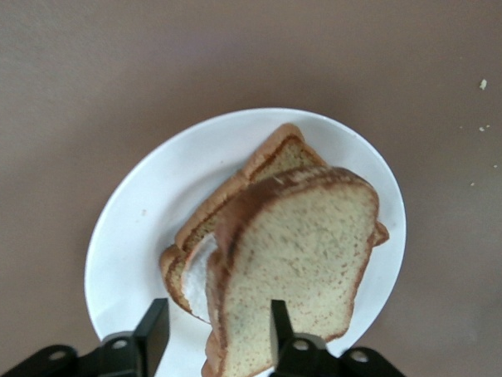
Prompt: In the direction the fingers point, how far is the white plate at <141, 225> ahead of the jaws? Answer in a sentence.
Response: The fingertips would draw level with the white plate at <141, 225> after a forward move of 1.2 in.

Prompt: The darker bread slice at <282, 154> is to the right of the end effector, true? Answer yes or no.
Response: yes

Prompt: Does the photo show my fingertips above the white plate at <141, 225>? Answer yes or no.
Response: No.

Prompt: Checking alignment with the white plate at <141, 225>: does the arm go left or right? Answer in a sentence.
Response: To reach the white plate at <141, 225>, the hand has to go left.

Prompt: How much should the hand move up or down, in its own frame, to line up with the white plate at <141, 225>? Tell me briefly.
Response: The gripper should go 1.7 in up.

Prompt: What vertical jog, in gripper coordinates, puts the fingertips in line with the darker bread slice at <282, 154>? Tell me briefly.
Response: Shift 3.3 in up.

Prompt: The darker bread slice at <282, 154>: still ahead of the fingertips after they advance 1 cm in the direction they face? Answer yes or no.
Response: yes

